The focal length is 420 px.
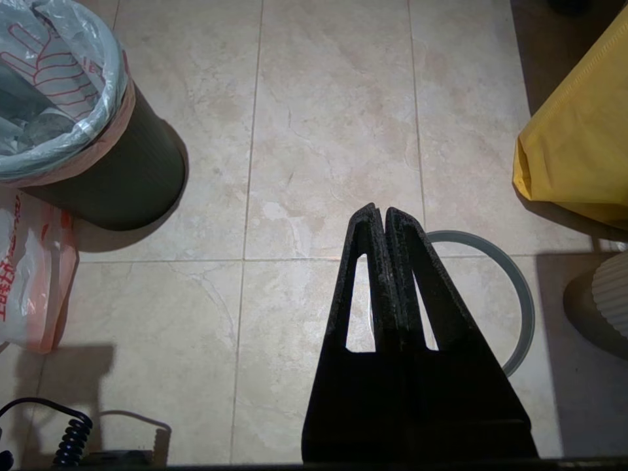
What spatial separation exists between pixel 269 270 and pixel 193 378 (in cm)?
20.2

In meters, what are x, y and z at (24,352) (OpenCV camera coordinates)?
(-0.460, 0.188, 0.710)

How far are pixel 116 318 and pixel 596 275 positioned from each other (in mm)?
740

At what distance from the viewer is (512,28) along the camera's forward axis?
795 mm

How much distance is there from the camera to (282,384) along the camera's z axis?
64.8 centimetres

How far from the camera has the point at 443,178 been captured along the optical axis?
72.1 centimetres

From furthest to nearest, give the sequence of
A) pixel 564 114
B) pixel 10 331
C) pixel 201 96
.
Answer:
pixel 201 96 → pixel 10 331 → pixel 564 114

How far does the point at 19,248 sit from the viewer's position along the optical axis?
67.0 cm

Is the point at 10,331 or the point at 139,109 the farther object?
the point at 10,331

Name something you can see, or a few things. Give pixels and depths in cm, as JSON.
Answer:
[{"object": "bin", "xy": [123, 176], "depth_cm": 59.0}]

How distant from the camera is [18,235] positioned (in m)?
0.675

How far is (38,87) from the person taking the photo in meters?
0.575

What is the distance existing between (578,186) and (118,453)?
29.97 inches

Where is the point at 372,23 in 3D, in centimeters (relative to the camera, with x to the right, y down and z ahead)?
(11.8, -42.4, 82.9)

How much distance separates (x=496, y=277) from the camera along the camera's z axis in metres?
0.661

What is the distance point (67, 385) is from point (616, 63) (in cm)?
88.5

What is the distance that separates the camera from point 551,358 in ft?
2.015

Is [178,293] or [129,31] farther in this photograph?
[129,31]
